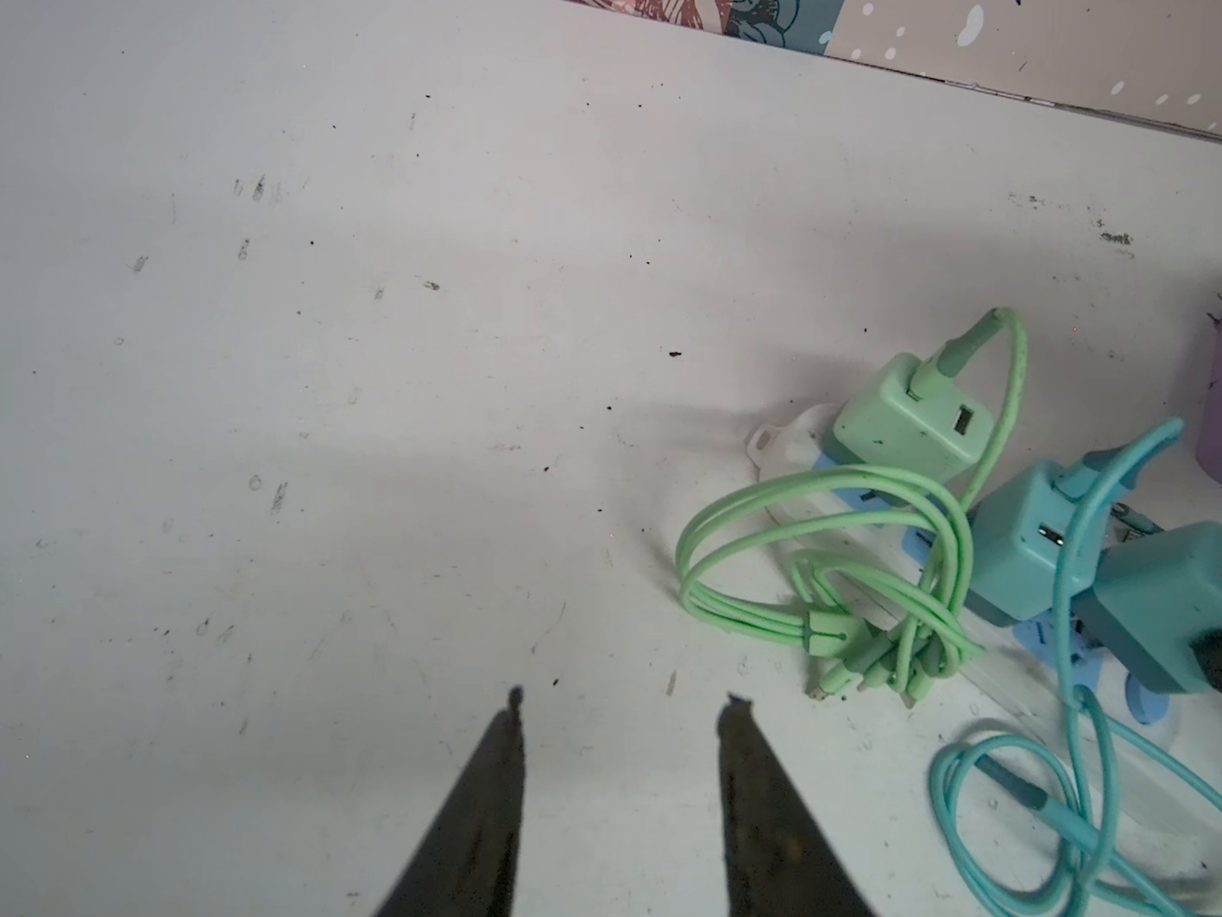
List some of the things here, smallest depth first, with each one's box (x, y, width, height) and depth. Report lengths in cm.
green cable: [675, 308, 353, 392]; 19.2 cm
green power adapter: [824, 311, 176, 172]; 20.0 cm

